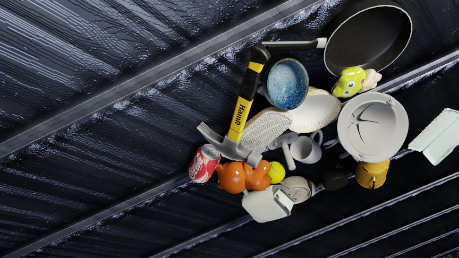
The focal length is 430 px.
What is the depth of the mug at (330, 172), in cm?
137.4
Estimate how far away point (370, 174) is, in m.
1.309
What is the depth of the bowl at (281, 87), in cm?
97.1
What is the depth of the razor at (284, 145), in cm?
116.5
